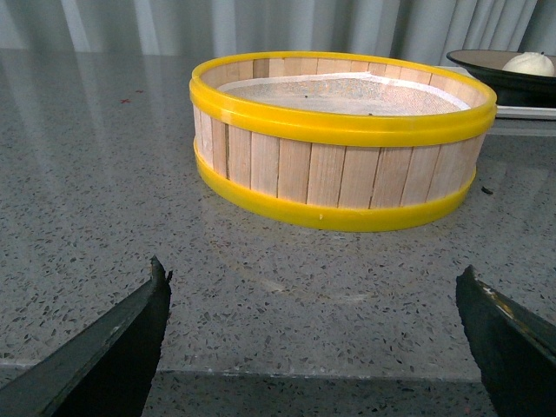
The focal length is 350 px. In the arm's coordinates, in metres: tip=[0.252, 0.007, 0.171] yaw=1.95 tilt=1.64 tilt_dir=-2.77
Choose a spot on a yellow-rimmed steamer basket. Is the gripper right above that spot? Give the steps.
Yellow-rimmed steamer basket: pixel (319, 169)
Going straight down, the gripper lands at: (299, 391)
Gap right in the picture ≈ 0.013 m
Gap up in the picture ≈ 0.093 m
Picture right, in the arm's axes = (cos(yaw), sin(yaw)) = (cos(1.95), sin(1.95)) = (-0.370, 0.929)
Picture up, in the arm's axes = (-sin(yaw), cos(yaw)) = (-0.929, -0.370)
Move = gap right × picture right + gap up × picture up = 0.013 × (-0.370, 0.929) + 0.093 × (-0.929, -0.370) = (-0.091, -0.022) m
Goal = tip + move = (0.252, 0.007) + (-0.091, -0.022) = (0.161, -0.015) m
Length of the move = √((-0.091)² + (-0.022)²) = 0.094 m
Lined up (within 0.02 m)? 0.094 ≥ 0.02, so no
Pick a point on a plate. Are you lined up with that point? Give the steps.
Plate: pixel (518, 90)
Going straight down, the gripper lands at: (299, 391)
Gap right in the picture ≈ 0.261 m
Gap up in the picture ≈ 0.319 m
Picture right, in the arm's axes = (cos(yaw), sin(yaw)) = (cos(1.95), sin(1.95)) = (-0.370, 0.929)
Picture up, in the arm's axes = (-sin(yaw), cos(yaw)) = (-0.929, -0.370)
Move = gap right × picture right + gap up × picture up = 0.261 × (-0.370, 0.929) + 0.319 × (-0.929, -0.370) = (-0.393, 0.124) m
Goal = tip + move = (0.252, 0.007) + (-0.393, 0.124) = (-0.141, 0.131) m
Length of the move = √((-0.393)² + 0.124²) = 0.412 m
Lined up (within 0.02 m)? 0.412 ≥ 0.02, so no
